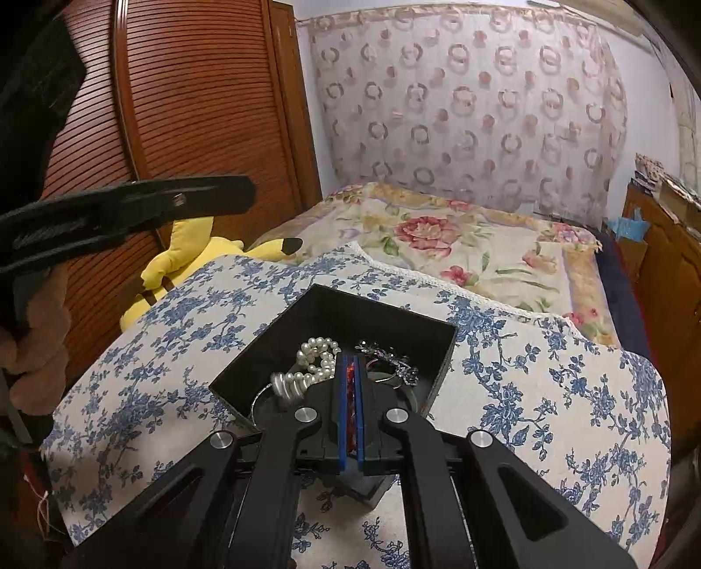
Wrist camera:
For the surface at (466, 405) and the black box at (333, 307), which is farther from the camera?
black box at (333, 307)
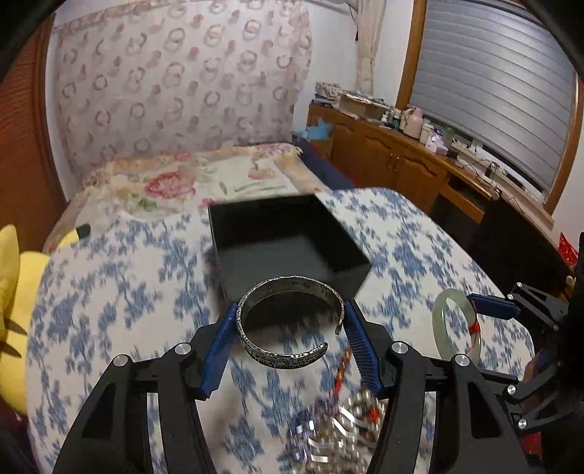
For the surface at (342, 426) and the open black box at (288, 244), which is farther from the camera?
open black box at (288, 244)
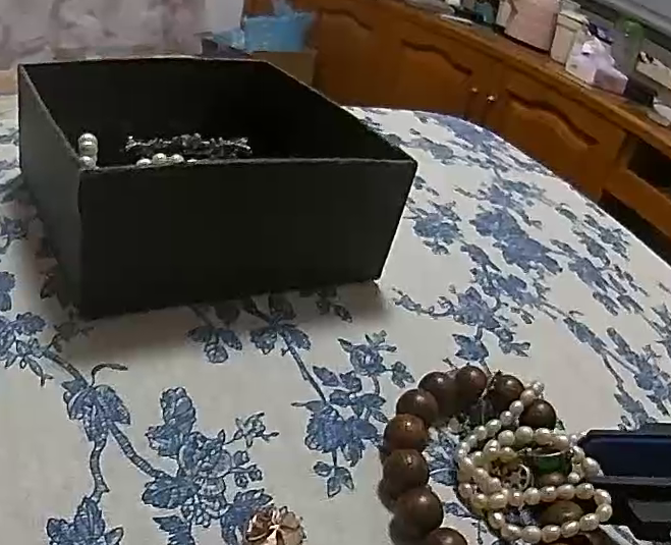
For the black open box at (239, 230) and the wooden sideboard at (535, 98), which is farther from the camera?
wooden sideboard
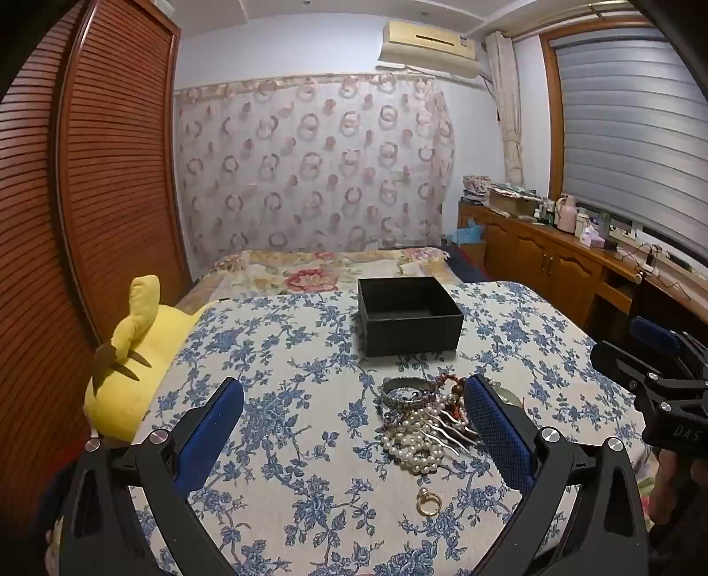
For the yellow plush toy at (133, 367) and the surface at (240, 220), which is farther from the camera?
surface at (240, 220)
